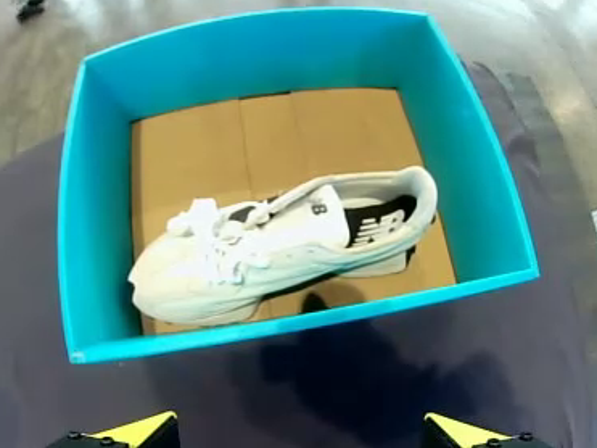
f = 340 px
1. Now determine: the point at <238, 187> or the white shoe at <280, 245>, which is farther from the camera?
The point at <238, 187>
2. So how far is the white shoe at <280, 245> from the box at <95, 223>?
Around 175 millimeters
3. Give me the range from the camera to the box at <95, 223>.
Around 273 millimeters
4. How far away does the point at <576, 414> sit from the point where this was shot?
Around 309 millimeters
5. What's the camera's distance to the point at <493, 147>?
Around 262 millimeters
